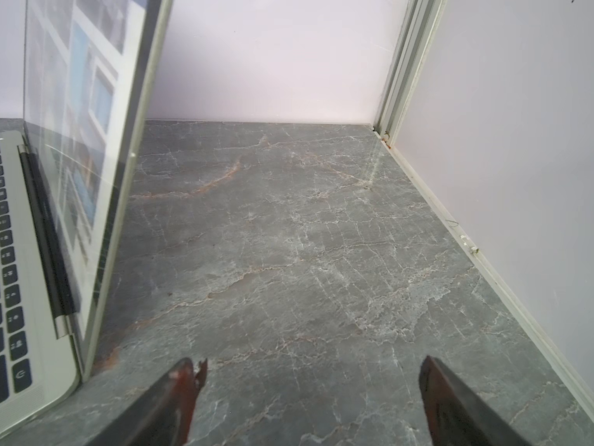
Question: Check whether the laptop at [32, 191] sits less than 50 cm away from the jaw tips. True or false?
Answer: true

